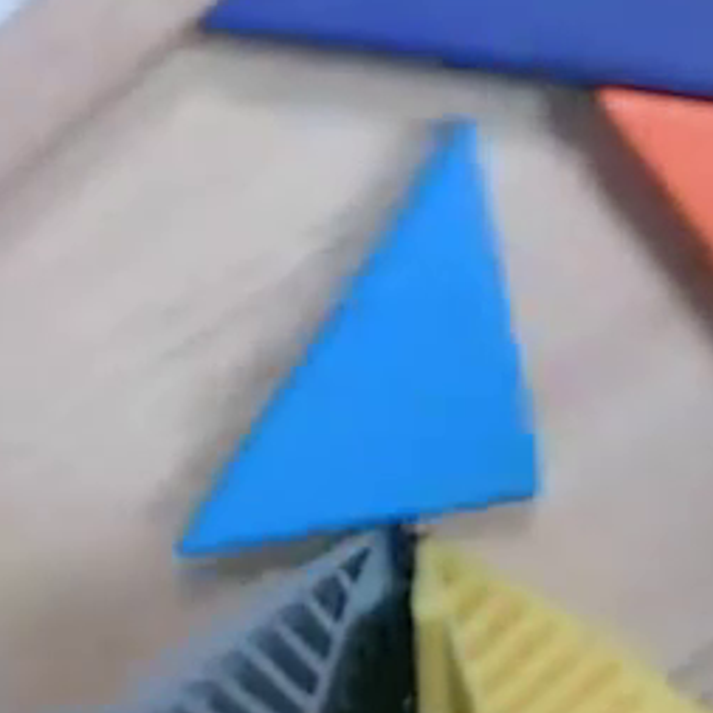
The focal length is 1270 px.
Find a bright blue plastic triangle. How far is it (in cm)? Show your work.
Location: (395, 421)
Edges: (318, 333), (536, 474)
Size in pixels = √((536 - 318)² + (474 - 333)²) = 260 px
Actual size ≈ 2.3 cm
Depth = focal length × actual size / size in pixels = 1270 × 2.3 / 260 = 11.2 cm
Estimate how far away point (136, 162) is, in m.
0.117
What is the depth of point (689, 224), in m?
0.112
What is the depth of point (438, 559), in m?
0.120
